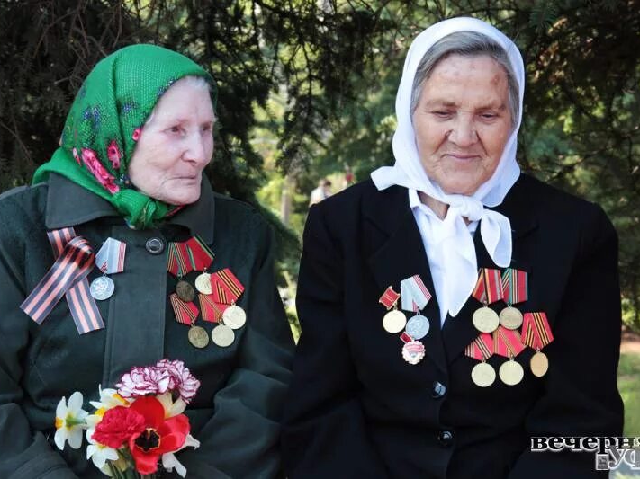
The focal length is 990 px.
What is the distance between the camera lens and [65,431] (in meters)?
2.95

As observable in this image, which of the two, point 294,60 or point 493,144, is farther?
point 294,60

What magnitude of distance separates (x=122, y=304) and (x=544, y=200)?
143cm

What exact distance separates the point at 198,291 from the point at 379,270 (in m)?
0.62

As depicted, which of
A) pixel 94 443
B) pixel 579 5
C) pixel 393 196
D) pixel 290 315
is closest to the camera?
pixel 94 443

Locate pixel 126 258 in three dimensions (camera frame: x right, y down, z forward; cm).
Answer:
(-64, 6, 328)

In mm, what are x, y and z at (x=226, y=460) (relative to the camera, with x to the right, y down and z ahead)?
(-305, 722, 3232)

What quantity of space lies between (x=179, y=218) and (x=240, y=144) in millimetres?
1527

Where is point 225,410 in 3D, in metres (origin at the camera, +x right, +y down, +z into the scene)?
(-0.31, 0.56, 3.26)

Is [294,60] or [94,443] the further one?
[294,60]

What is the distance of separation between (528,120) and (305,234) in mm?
2568

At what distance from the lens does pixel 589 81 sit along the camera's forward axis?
17.0 ft

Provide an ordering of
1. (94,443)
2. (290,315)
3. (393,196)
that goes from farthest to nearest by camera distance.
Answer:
(290,315) → (393,196) → (94,443)

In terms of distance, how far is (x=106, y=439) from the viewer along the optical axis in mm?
2770

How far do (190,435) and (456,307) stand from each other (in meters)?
0.93

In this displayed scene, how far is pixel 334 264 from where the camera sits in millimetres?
3303

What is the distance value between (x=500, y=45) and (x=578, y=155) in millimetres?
2812

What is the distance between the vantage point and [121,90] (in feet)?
10.4

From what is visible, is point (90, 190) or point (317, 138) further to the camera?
point (317, 138)

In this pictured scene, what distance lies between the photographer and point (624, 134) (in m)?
5.37

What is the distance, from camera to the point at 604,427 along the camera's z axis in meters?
3.12

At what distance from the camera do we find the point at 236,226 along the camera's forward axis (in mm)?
3534

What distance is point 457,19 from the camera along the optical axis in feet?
10.3
